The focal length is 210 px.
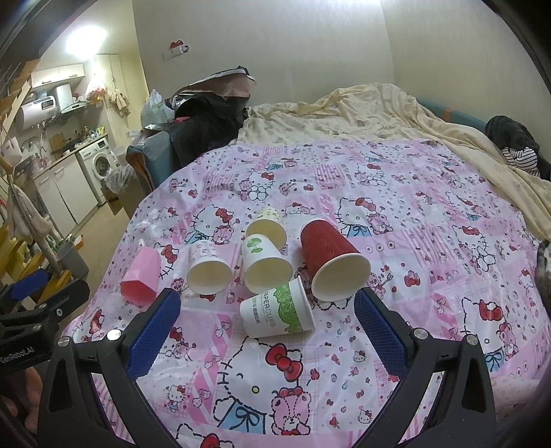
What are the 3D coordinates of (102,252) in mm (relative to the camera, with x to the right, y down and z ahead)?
(-1334, 186, 1345)

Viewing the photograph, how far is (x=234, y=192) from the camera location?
572mm

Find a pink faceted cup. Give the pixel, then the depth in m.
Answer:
(140, 275), 0.285 m

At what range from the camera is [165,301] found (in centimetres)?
9.7

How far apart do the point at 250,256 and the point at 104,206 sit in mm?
2712

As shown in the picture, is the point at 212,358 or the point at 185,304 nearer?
the point at 212,358

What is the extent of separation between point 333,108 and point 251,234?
1.278 metres

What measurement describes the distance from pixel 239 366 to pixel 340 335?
13.6 centimetres

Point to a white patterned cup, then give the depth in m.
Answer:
(208, 267), 0.296 m

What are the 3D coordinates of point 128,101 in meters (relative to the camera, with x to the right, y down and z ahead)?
(-2.061, -1.911, 2.235)

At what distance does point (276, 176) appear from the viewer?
616mm

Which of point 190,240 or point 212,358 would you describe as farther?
point 190,240

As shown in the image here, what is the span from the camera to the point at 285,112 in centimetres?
136.2

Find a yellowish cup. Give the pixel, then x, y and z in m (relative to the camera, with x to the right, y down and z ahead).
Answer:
(267, 224), at (0.001, -0.008, 0.355)

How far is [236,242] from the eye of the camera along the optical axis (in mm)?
416

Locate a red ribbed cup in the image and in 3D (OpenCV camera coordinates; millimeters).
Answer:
(332, 257), at (81, 35, 252)

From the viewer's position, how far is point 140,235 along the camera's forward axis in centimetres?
45.9

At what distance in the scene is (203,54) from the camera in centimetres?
121.0

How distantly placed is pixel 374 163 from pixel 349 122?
0.680m

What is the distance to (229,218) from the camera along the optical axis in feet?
1.561

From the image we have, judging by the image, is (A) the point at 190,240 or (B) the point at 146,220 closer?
(A) the point at 190,240
